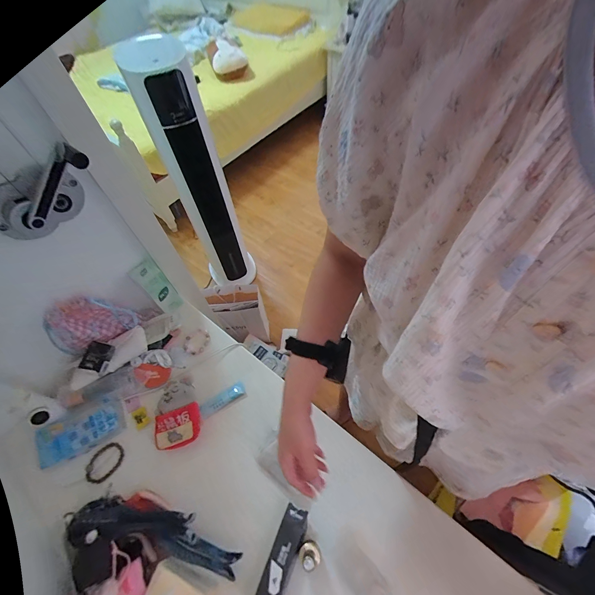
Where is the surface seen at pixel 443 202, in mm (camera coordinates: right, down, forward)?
(92, -60, 186)

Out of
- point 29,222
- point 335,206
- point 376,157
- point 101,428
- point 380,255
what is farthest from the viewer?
point 101,428

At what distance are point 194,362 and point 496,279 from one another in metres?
0.641

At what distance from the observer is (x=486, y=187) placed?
174mm

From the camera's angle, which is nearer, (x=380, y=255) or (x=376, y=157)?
(x=376, y=157)

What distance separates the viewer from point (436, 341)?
0.736ft

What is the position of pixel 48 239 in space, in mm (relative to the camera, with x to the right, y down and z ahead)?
(-435, -102, 518)

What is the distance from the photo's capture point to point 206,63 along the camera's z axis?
2.167 meters

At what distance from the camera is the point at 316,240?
2.039 meters

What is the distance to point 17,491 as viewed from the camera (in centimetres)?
54.4

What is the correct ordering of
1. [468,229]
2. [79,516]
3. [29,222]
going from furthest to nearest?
[79,516], [29,222], [468,229]

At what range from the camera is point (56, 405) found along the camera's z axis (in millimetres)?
605

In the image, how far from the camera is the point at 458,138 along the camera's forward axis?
0.178m

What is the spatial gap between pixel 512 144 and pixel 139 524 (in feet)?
2.211

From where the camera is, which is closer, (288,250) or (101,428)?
(101,428)

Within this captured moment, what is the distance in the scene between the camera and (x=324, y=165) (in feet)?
0.935

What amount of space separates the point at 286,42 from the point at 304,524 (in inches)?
113.95

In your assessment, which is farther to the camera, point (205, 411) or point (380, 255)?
point (205, 411)

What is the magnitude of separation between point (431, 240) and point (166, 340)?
0.646 meters

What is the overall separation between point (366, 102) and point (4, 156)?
19.97 inches

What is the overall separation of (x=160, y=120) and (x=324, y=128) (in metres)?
0.948

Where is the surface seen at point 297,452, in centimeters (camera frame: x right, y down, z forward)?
(0.0, 22.3, 42.7)

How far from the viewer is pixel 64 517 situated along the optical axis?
1.732ft
